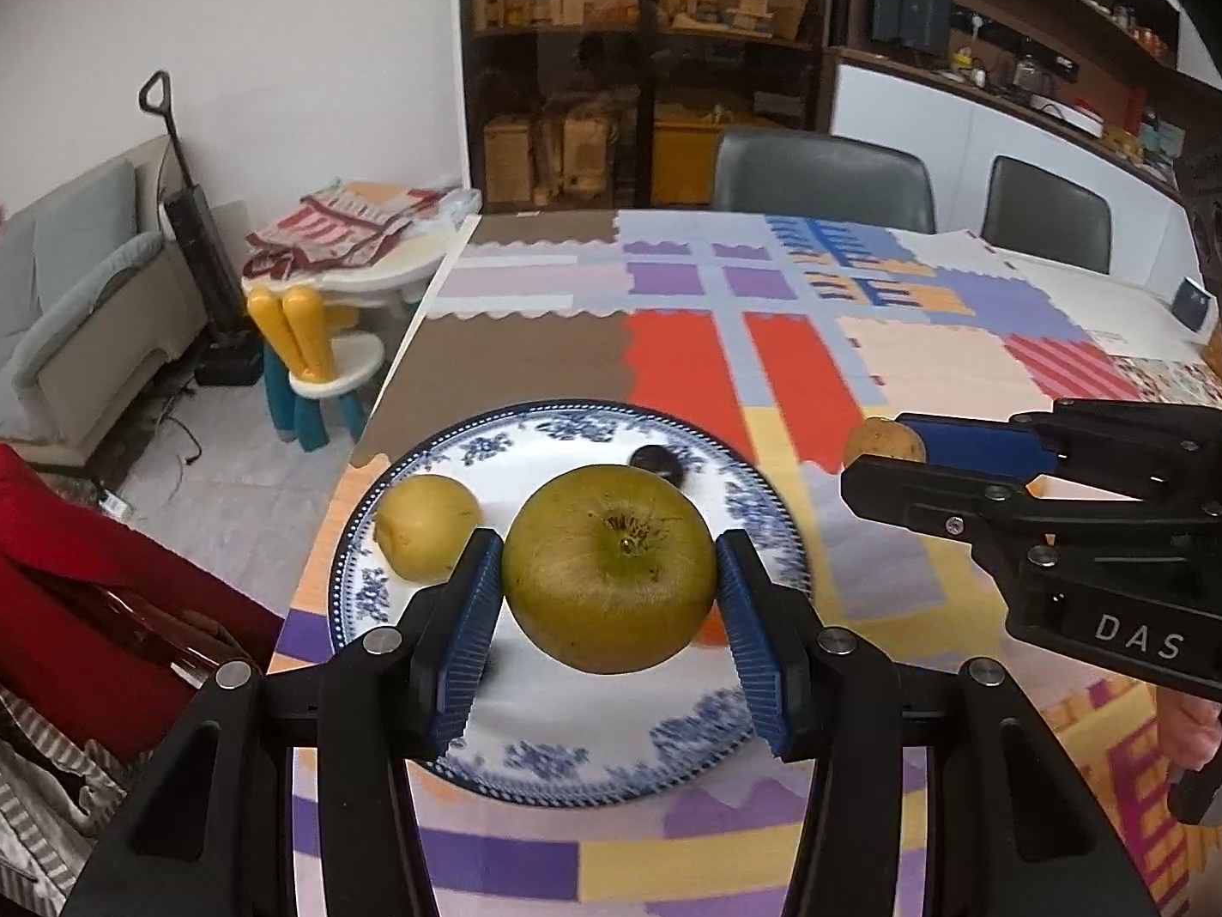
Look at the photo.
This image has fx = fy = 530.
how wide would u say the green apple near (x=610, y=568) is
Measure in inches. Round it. 2
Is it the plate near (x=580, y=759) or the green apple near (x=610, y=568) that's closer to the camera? green apple
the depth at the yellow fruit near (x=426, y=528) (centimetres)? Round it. 20
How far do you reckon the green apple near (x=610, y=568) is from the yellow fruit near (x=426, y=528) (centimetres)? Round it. 13
